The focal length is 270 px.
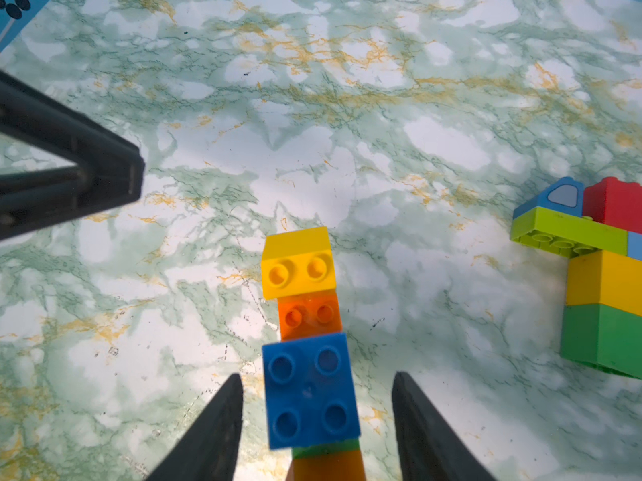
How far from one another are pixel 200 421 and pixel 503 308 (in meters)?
0.240

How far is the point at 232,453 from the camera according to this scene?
0.272 ft

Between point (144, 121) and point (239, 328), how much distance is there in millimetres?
240

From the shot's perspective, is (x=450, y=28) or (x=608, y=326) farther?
(x=450, y=28)

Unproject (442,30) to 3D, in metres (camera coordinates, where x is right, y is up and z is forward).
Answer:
(0.139, 0.226, 0.311)

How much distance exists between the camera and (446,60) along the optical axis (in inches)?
11.76

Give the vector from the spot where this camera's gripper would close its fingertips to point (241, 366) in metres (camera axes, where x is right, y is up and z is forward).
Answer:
(-0.062, -0.048, 0.124)

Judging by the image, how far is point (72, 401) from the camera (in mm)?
216

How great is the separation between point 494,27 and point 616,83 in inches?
5.23

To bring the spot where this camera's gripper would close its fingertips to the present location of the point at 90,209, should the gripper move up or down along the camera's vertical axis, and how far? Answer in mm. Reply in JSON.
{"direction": "up", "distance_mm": 58}

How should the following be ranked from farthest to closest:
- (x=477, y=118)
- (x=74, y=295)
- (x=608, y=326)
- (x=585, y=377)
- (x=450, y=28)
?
(x=450, y=28)
(x=477, y=118)
(x=74, y=295)
(x=585, y=377)
(x=608, y=326)

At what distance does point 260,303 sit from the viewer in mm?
233

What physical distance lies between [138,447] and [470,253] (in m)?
0.308

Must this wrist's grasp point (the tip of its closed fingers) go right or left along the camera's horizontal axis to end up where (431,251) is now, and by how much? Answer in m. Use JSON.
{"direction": "right", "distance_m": 0.100}

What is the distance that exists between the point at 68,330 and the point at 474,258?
36.2 centimetres

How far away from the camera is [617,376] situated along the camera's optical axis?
0.212 metres

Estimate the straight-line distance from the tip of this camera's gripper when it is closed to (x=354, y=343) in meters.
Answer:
0.134

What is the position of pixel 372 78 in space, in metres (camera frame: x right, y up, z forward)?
(0.057, 0.166, 0.295)

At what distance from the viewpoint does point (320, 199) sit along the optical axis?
0.846ft

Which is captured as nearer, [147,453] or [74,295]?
[147,453]

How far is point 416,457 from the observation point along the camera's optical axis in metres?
0.079

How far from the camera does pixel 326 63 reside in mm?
303

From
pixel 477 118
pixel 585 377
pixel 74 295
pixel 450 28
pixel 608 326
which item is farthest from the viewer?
pixel 450 28

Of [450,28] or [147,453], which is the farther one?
[450,28]

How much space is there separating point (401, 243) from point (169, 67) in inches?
12.86

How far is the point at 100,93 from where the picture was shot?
302 mm

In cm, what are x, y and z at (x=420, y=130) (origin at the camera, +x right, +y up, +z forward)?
(10.0, 10.4, 27.5)
